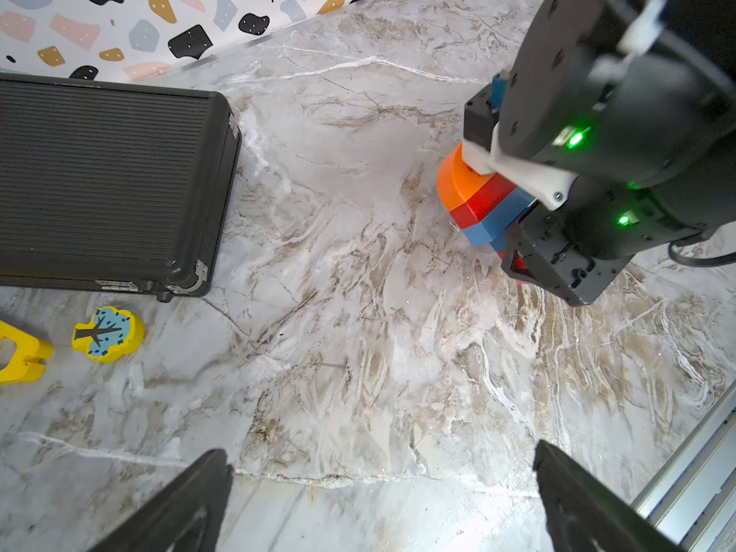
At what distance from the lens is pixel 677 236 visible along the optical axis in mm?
147

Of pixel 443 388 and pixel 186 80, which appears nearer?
pixel 443 388

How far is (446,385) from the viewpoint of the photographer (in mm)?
305

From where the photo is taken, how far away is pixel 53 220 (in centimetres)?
29.6

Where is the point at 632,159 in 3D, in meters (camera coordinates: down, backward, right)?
(-0.038, -0.105, 0.092)

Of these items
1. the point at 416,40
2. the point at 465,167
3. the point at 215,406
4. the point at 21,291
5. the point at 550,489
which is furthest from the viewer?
the point at 416,40

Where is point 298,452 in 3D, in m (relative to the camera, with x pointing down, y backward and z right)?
(0.151, -0.281, -0.063)

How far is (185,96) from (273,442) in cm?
34.2

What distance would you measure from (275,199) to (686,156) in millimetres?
360

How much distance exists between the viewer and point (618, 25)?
0.083 meters

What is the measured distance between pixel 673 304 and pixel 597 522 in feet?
1.365

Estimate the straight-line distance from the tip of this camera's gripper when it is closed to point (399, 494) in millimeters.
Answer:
220

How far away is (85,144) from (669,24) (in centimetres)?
43.6

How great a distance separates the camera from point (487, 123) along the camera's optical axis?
21.2 cm

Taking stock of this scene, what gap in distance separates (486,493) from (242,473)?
21.9cm

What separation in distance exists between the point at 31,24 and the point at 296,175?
0.332 meters

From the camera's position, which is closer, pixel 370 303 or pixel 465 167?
pixel 465 167

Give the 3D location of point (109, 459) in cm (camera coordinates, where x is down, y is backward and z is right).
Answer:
(15.1, -27.8, -22.6)

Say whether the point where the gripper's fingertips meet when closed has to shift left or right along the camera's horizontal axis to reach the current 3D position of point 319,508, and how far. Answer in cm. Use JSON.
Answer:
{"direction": "left", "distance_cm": 4.7}

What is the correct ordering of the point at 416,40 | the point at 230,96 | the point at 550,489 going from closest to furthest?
1. the point at 550,489
2. the point at 230,96
3. the point at 416,40

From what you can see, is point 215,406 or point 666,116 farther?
point 215,406

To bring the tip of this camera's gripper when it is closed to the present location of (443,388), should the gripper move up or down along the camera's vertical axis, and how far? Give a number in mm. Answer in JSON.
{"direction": "down", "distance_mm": 52}

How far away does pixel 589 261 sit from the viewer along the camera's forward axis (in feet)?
0.638

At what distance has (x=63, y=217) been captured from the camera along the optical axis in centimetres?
29.7

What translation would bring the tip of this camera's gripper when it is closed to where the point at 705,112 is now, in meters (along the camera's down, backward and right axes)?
(-0.101, 0.000, 0.101)

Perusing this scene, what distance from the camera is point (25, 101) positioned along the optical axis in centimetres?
33.8

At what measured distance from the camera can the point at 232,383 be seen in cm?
30.3
